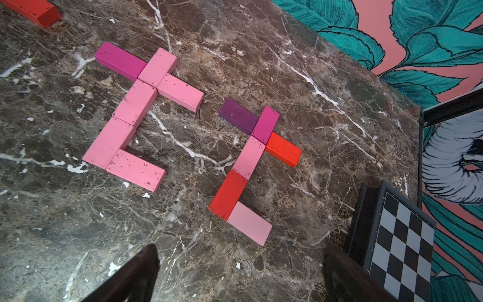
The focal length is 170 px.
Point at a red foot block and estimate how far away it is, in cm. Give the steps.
Location: (227, 196)
Edges: (217, 214), (240, 175)
Size in pixels = sqrt((240 - 217)**2 + (214 - 175)**2) = 45 px
Physical size ~ 6.0 cm
Depth = focal length * physical size / size in pixels = 170 * 6.0 / 45 = 22.7 cm
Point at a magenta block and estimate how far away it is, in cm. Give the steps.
Location: (114, 58)
Edges: (114, 71), (124, 50)
Size in pixels = sqrt((124 - 114)**2 + (71 - 50)**2) = 23 px
Physical size ~ 3.2 cm
Depth = focal length * physical size / size in pixels = 170 * 3.2 / 23 = 23.7 cm
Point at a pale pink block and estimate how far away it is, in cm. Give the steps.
Location: (244, 219)
Edges: (232, 211), (267, 236)
Size in pixels = sqrt((267 - 232)**2 + (236 - 211)**2) = 43 px
Physical size ~ 6.0 cm
Depth = focal length * physical size / size in pixels = 170 * 6.0 / 43 = 23.7 cm
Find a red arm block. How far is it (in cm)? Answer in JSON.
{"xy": [39, 10], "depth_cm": 22.5}
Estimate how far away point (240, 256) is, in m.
0.235
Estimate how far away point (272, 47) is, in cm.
34.8
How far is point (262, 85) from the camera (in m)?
0.317
